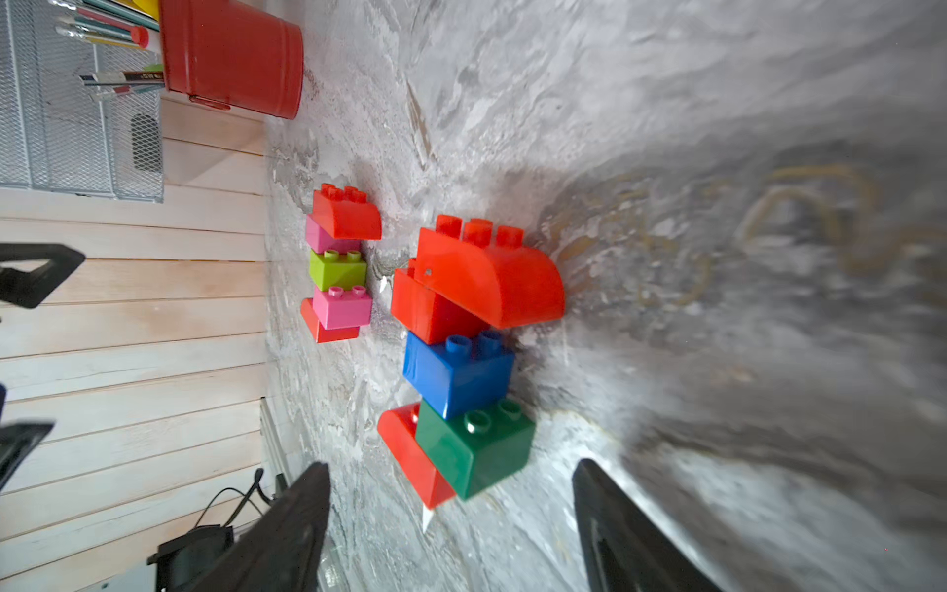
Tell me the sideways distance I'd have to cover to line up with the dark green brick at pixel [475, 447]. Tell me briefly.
About 0.6 centimetres to the right.

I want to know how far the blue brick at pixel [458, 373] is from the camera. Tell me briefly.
Depth: 11.4 centimetres.

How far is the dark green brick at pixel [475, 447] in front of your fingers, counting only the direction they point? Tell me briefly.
Close to 1.4 centimetres.

